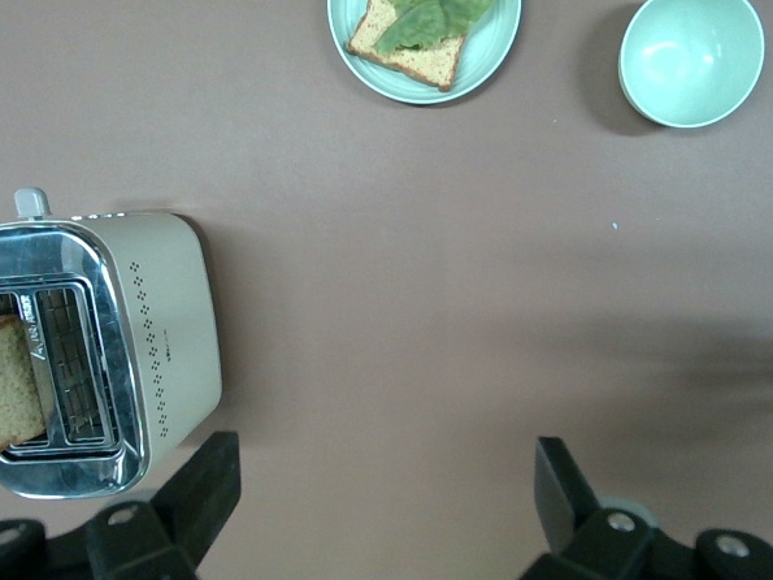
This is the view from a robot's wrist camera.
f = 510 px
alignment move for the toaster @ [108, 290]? 255 mm left; 25 mm up
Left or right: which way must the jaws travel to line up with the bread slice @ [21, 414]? left
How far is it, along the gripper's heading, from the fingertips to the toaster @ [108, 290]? 263 mm
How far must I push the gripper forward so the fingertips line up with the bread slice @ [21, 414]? 269 mm
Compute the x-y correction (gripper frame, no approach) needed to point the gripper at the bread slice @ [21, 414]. 342 mm left; 86 mm down
